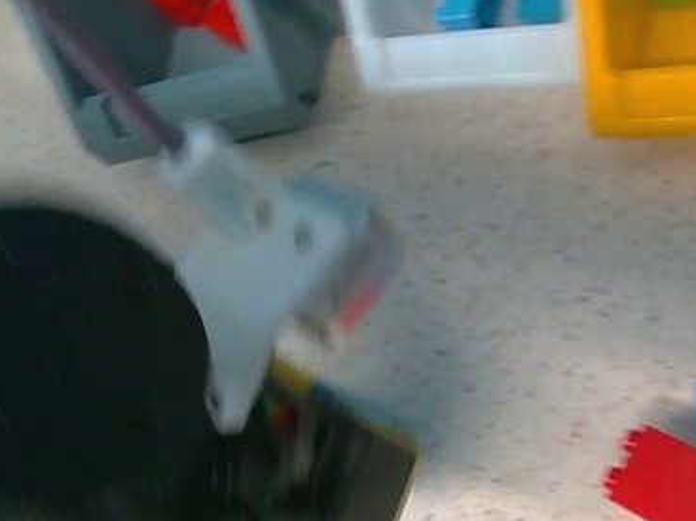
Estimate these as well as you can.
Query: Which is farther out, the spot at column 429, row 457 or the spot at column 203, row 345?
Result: the spot at column 429, row 457
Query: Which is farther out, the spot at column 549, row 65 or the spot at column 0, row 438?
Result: the spot at column 549, row 65
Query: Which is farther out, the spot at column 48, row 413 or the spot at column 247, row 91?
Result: the spot at column 247, row 91
